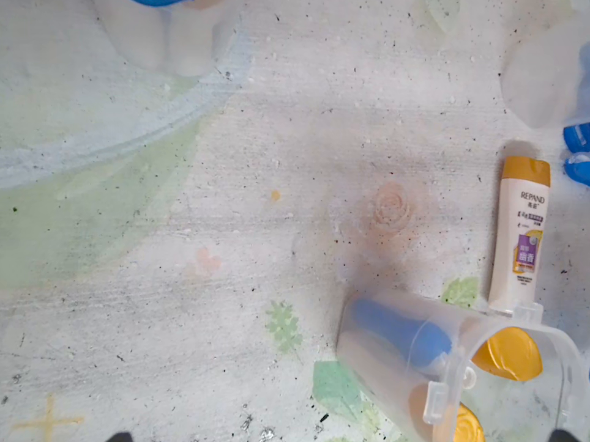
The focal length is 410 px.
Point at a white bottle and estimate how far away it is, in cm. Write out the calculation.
Pixel: (527, 173)
Edge pixels: (497, 233), (542, 238)
Apparent span = sqrt((542 - 497)**2 + (238 - 233)**2) = 45 px
Real span ~ 3.6 cm
Distance = focal length * real span / apparent span = 410 * 3.6 / 45 = 32.8 cm
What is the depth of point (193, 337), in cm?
25.9
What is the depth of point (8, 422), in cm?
22.3
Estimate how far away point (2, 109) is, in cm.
22.1
